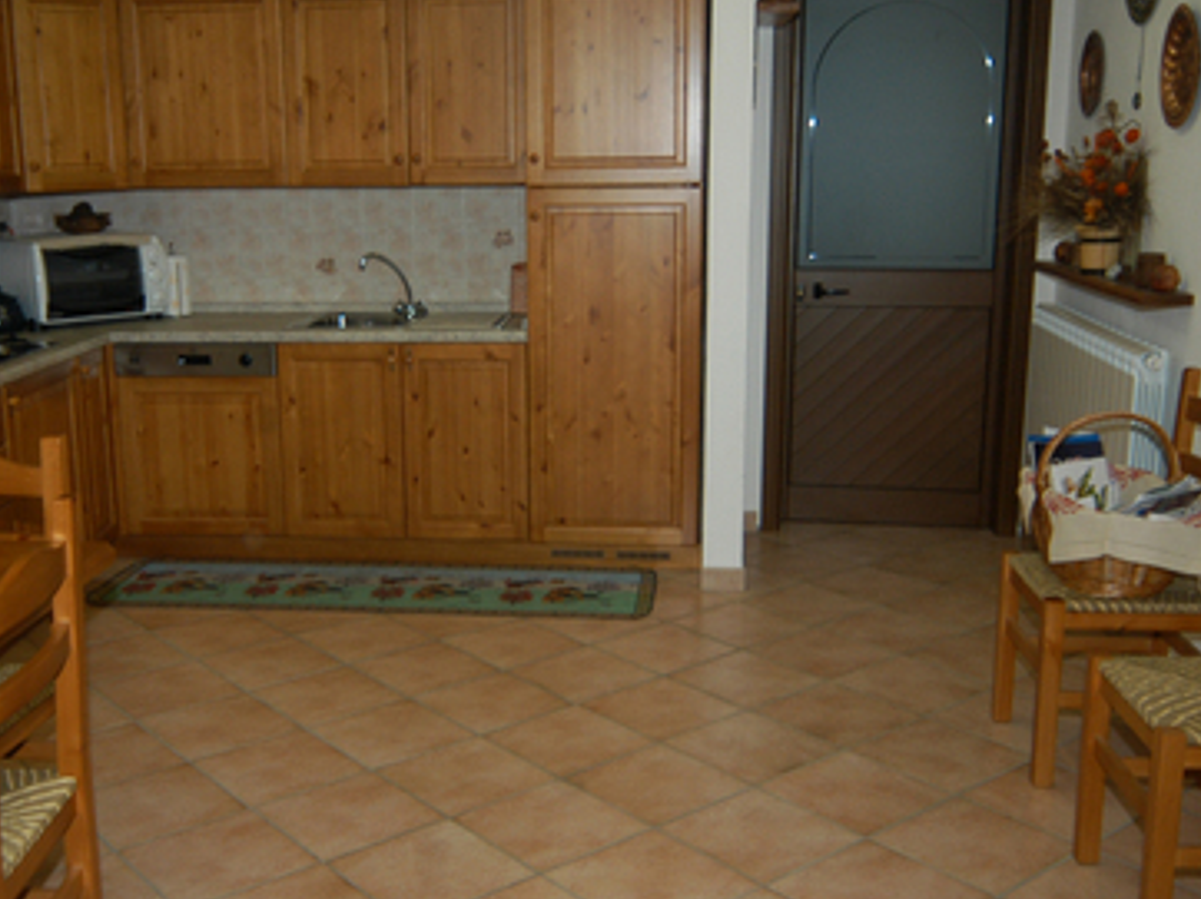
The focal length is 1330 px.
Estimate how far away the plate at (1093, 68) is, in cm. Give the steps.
Endpoints: (1094, 30), (1089, 116)
Physical size ≈ 29.3 cm
Apparent size = √((1094 - 1089)² + (116 - 30)²) = 86 px
Distance = focal length · physical size / apparent size = 1330 · 29.3 / 86 = 453.1 cm
